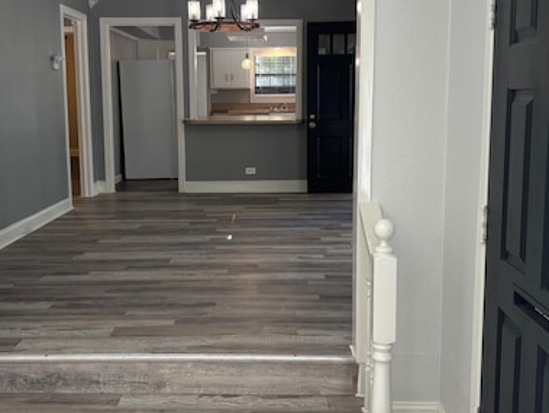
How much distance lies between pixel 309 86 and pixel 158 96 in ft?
8.08

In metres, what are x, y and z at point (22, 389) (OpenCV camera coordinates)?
(-1.10, 0.80, 2.72)

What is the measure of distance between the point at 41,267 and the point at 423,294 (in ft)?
8.82

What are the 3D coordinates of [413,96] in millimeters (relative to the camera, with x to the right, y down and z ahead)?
(574, -456, 2568)

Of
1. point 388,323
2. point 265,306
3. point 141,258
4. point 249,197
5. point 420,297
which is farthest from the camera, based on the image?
point 249,197

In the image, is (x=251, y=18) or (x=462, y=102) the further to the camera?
(x=251, y=18)

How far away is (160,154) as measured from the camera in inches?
344

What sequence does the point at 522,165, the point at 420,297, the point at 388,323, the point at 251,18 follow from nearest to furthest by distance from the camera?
1. the point at 522,165
2. the point at 388,323
3. the point at 420,297
4. the point at 251,18

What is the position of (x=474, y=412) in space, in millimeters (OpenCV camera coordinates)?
(713, 733, 2267)

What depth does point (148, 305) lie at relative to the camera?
11.2 ft

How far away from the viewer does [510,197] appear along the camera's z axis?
190cm

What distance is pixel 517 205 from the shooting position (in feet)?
6.02

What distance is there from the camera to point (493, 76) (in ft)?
6.70

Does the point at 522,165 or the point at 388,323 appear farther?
the point at 388,323

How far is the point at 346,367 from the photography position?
2.70 meters

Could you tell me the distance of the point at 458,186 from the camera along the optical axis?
2433 mm

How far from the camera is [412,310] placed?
272 centimetres

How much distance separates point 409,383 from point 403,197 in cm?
82

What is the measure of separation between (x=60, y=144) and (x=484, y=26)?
4.98 m

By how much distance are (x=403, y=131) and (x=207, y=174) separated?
17.1 feet

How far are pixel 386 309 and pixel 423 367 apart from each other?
70 cm

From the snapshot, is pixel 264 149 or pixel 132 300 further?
pixel 264 149

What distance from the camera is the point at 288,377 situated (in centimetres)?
270
